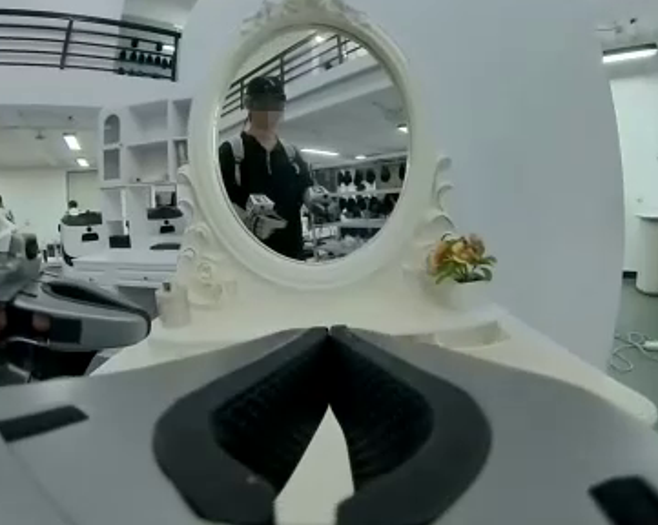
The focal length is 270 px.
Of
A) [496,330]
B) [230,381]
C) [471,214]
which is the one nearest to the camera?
[230,381]

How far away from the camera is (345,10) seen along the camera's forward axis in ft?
1.50

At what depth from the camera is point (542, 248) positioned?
1.919ft

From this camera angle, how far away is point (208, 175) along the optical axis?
550 millimetres

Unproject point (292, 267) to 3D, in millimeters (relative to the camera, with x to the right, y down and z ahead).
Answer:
(-79, 11, 603)

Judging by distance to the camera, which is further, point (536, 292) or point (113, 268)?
point (113, 268)

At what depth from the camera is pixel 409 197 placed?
1.903 feet

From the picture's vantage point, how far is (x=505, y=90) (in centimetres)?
52.3

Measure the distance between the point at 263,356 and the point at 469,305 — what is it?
0.53 metres

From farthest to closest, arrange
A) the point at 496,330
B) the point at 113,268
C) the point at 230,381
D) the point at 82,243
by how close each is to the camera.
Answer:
the point at 82,243 > the point at 113,268 > the point at 496,330 > the point at 230,381

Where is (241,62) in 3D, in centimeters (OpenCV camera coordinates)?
(-21.2, -45.9, 52.0)

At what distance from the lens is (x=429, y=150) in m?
0.55

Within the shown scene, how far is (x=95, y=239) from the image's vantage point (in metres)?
2.07

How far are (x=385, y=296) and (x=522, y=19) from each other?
2.673ft

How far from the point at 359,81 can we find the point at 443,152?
0.920ft

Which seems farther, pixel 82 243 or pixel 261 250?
pixel 82 243

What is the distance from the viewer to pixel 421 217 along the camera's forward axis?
0.58 m

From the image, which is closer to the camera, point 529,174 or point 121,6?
point 529,174

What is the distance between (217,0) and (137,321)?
10.201ft

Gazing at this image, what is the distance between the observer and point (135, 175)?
1839 millimetres

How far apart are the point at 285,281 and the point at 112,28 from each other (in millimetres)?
4730

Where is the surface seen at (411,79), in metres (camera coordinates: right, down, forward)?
(0.186, -0.396, 0.505)

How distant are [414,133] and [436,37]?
14.53 inches
